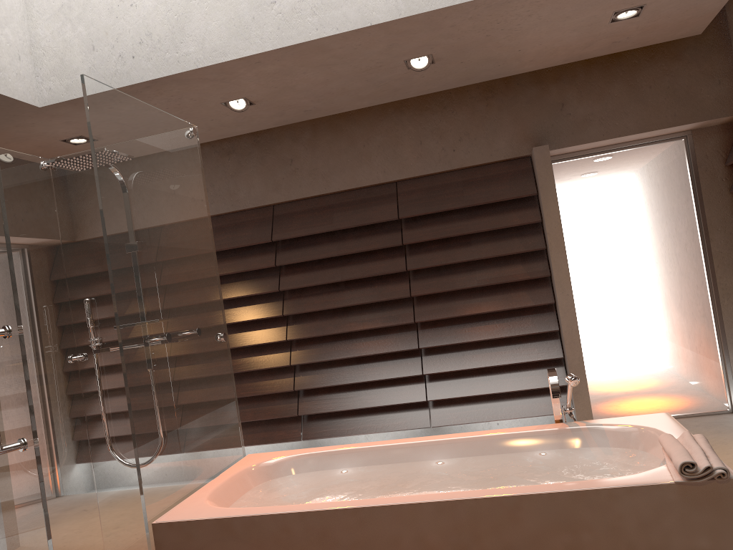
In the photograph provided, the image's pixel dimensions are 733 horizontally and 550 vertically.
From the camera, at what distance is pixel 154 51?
334cm

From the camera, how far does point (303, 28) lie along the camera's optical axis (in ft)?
10.4

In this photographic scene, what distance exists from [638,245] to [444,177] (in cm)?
147

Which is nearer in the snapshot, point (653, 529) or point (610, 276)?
point (653, 529)

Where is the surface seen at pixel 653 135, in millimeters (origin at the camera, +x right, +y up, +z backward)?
(2017, 977, -4456)

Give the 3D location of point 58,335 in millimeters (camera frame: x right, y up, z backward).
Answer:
(-1609, -316, -3315)

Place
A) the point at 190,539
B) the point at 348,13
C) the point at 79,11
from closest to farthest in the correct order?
1. the point at 190,539
2. the point at 348,13
3. the point at 79,11

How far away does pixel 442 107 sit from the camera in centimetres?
458

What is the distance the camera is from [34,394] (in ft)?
10.2

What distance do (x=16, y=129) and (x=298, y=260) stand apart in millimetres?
2001

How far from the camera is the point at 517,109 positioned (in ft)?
14.6

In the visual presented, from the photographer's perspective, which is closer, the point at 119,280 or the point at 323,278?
the point at 119,280

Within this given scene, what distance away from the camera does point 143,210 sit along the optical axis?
265 centimetres

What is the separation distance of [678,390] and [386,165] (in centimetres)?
264

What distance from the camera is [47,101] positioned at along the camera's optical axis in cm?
348

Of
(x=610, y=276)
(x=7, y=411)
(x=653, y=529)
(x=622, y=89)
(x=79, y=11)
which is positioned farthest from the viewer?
(x=610, y=276)

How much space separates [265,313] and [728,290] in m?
3.31

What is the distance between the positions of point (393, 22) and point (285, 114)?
1.41 meters

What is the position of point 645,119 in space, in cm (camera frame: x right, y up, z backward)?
(188, 105, -428)

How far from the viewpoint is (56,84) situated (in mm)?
3469

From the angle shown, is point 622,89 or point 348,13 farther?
point 622,89

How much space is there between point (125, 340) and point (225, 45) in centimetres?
167

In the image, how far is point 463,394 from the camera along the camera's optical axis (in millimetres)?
4491
